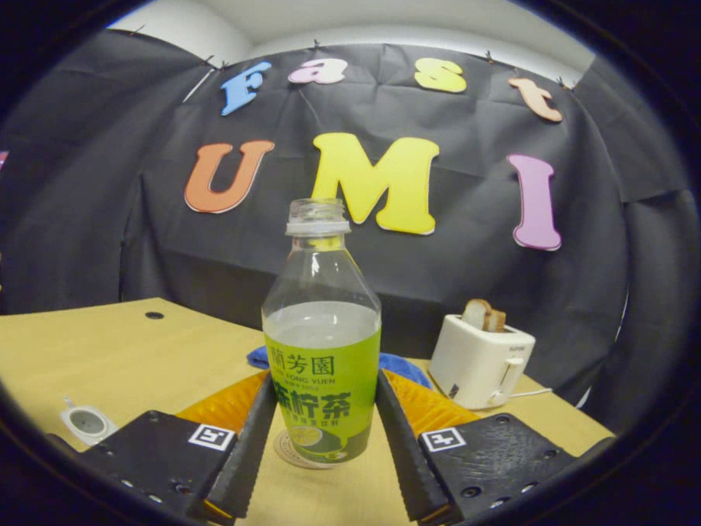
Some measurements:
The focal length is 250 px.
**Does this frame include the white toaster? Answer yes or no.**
Yes

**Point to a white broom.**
Not in the image

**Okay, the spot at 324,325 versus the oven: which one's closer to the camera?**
No oven in view

